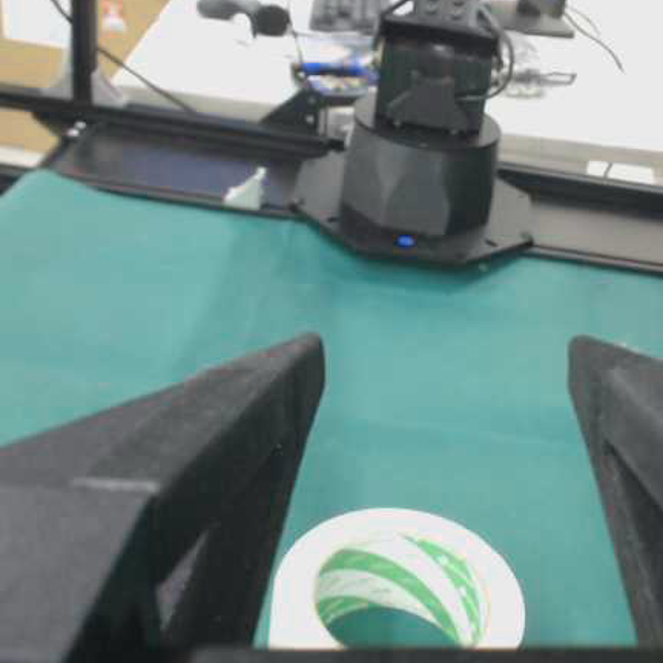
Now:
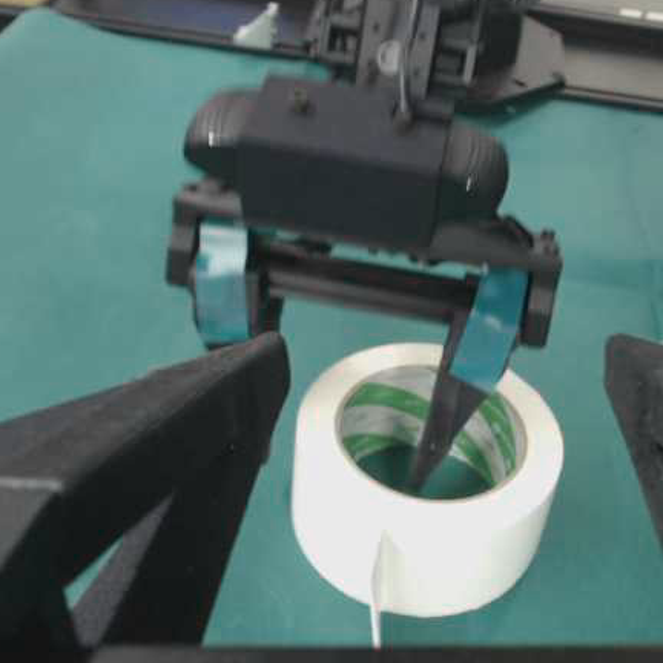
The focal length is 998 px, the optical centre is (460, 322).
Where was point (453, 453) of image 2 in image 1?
[421, 612]
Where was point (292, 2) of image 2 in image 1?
[279, 162]
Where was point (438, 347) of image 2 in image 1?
[408, 511]
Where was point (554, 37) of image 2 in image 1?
[524, 197]
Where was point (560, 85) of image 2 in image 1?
[529, 244]
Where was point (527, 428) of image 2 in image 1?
[490, 593]
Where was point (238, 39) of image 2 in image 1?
[228, 199]
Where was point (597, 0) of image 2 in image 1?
[567, 154]
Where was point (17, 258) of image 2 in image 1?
[13, 419]
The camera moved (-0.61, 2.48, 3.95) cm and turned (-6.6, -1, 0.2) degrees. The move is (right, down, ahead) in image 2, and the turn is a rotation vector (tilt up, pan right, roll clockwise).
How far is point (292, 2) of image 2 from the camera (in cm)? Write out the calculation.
In image 1: (279, 162)
Lens distortion: small
Without the rotation = (279, 162) rotated by (6.6, 1, -0.2) degrees = (292, 43)
Disparity in y = 43 - 2 = 41 px
Pixels from centre = 43 - 322 = -279 px
Depth = (focal length * move down - pixels from centre * move ahead) / disparity = (998 * 2.48 - (-279) * 3.95) / 41 = (2475.04 - (-1102.05)) / 41 = 3577.09 / 41 = 87.2 cm
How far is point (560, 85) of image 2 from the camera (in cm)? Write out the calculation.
In image 1: (529, 244)
Lens distortion: small
Without the rotation = (529, 244) rotated by (6.6, 1, -0.2) degrees = (547, 126)
Disparity in y = 126 - 85 = 41 px
Pixels from centre = 126 - 322 = -196 px
Depth = (focal length * move down - pixels from centre * move ahead) / disparity = (998 * 2.48 - (-196) * 3.95) / 41 = (2475.04 - (-774.2)) / 41 = 3249.24 / 41 = 79.2 cm
